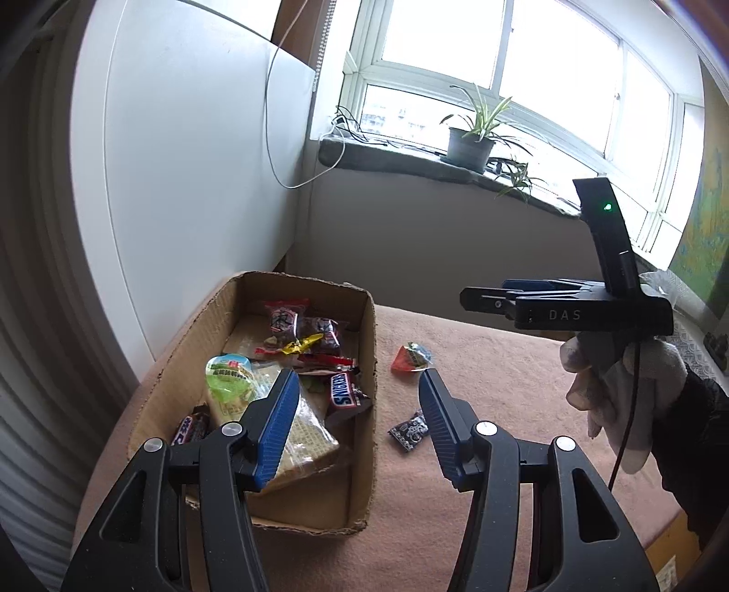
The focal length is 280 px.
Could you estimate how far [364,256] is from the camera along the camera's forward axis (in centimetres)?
83.2

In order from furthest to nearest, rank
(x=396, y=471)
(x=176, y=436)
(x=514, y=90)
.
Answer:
(x=514, y=90) → (x=396, y=471) → (x=176, y=436)

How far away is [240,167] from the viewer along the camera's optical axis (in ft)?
1.245

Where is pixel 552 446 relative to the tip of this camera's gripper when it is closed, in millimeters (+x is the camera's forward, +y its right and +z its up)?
(-69, 59, -9)

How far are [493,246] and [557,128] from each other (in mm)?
1153

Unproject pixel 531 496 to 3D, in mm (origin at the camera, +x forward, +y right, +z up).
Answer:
(193, 175, -195)

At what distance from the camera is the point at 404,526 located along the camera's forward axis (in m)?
0.171

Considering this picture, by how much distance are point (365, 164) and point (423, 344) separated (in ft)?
1.757

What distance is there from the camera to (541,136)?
112.9 cm

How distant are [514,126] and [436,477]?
1.648 metres

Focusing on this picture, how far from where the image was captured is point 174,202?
0.251 meters

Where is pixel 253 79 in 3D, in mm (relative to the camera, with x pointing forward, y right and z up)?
(301, -160, 340)

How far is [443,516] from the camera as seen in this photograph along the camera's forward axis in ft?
0.590

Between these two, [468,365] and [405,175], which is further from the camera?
[405,175]

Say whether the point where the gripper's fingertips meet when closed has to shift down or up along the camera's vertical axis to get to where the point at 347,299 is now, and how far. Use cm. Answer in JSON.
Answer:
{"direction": "up", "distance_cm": 3.9}

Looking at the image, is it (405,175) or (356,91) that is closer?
(405,175)

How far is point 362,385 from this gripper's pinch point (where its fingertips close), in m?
0.128

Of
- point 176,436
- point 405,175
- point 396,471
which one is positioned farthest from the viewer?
point 405,175

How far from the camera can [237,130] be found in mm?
328

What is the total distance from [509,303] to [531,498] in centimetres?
21.1

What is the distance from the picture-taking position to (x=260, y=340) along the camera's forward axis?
311 millimetres

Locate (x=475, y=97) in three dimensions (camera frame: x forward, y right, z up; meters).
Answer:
(1.077, 0.605, 1.070)

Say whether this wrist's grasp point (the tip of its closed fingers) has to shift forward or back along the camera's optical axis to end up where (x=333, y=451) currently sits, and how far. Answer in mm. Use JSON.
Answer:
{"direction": "forward", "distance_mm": 61}

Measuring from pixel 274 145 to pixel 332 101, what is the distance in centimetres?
47.1

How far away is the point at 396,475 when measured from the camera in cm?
21.1

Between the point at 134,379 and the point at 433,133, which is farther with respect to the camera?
the point at 433,133

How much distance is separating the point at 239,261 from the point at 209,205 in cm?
16.0
